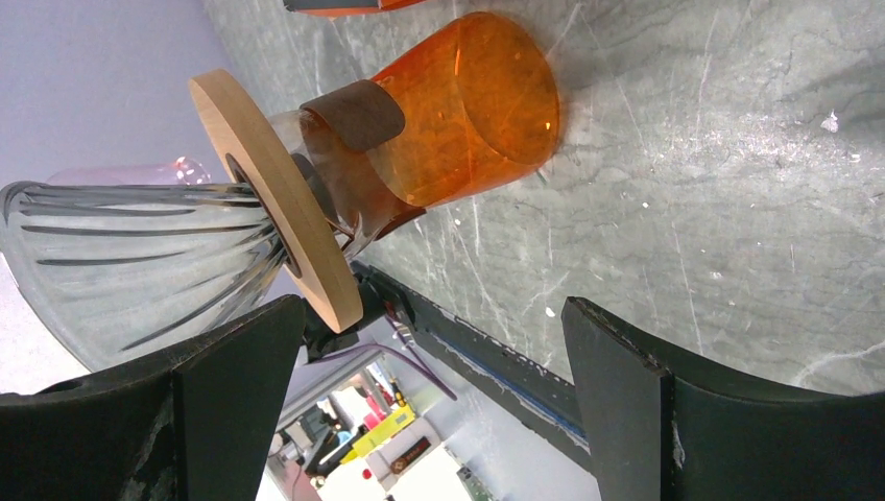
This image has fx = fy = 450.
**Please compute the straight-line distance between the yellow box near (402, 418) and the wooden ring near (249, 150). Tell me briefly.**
roughly 43.6 inches

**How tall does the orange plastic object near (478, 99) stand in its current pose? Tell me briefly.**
Its top is 3.5 inches up.

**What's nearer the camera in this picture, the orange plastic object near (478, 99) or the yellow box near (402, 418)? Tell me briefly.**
The orange plastic object is closer to the camera.

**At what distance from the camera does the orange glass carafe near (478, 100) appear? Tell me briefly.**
Roughly 7.9 inches from the viewpoint.

